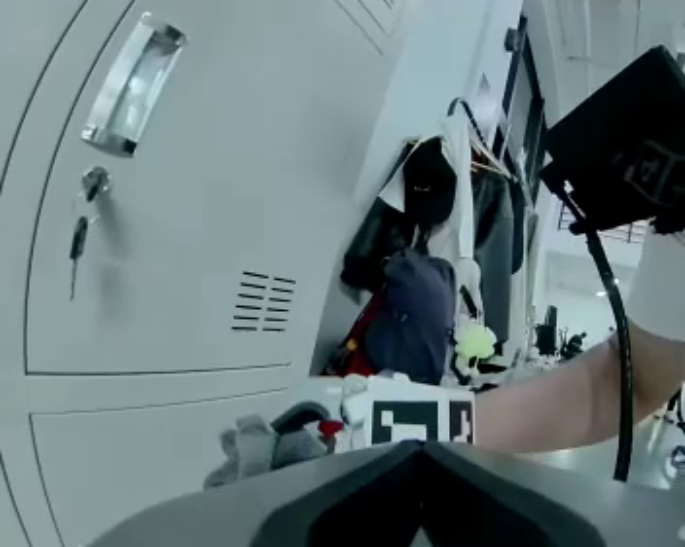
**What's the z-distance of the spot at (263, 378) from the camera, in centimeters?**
Depth: 31.1 centimeters.

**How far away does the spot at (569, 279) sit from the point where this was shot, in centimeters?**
Roughly 423.4 centimeters from the viewpoint.

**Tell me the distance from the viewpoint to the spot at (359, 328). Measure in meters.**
I'd estimate 0.791 meters.

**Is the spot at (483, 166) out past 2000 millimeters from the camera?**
nope

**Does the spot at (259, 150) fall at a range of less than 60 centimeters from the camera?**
yep

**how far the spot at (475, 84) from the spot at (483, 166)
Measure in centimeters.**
My estimate is 82.3 centimeters.

